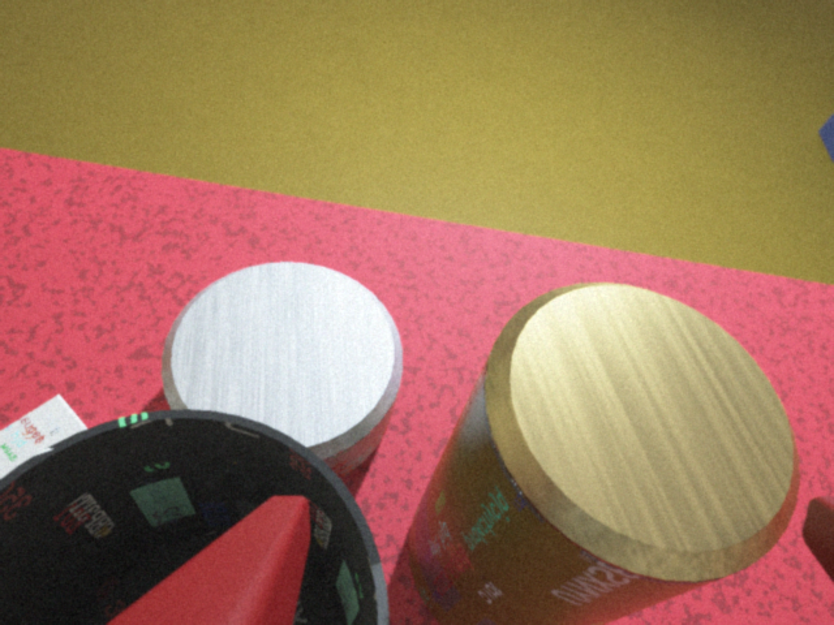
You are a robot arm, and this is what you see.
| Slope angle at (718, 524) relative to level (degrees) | 0 |
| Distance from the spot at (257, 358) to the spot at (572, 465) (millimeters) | 132 |
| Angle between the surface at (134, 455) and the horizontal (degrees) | 89 |
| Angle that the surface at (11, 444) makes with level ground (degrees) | 0 |
